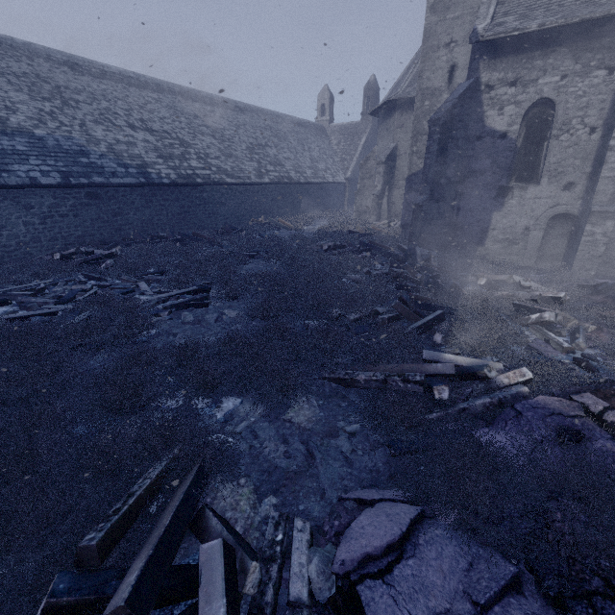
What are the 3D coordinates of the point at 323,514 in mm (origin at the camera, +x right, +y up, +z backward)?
(148, -1934, -2871)

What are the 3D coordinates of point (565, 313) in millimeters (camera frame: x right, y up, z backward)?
(5464, -132, -6512)

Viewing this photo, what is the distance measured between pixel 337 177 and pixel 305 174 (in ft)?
18.0

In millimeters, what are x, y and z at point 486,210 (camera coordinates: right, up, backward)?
(6780, 3653, -11633)

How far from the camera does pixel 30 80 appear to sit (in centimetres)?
1358

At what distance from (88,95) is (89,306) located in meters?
14.8

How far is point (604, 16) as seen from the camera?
27.2 feet

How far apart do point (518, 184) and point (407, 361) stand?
33.3ft

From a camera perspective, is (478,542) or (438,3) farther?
(438,3)

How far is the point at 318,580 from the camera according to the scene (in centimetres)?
231

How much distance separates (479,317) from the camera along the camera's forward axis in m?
6.06

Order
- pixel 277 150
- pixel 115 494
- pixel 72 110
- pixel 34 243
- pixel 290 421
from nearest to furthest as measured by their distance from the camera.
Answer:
pixel 115 494 → pixel 290 421 → pixel 34 243 → pixel 72 110 → pixel 277 150

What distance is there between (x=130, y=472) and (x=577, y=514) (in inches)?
162

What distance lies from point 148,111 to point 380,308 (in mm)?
19056

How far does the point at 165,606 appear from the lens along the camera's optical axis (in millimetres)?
2230

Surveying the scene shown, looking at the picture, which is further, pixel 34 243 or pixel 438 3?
pixel 438 3

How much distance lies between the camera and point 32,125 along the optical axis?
12.2 meters

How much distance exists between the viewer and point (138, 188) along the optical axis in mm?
14188

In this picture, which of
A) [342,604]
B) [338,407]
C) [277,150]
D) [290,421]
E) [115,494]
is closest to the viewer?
[342,604]

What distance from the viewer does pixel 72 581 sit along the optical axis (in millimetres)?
2020

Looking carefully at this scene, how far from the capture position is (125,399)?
3.99 m

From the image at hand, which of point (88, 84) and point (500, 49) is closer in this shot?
point (500, 49)

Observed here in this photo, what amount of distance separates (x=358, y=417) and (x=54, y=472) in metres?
3.36
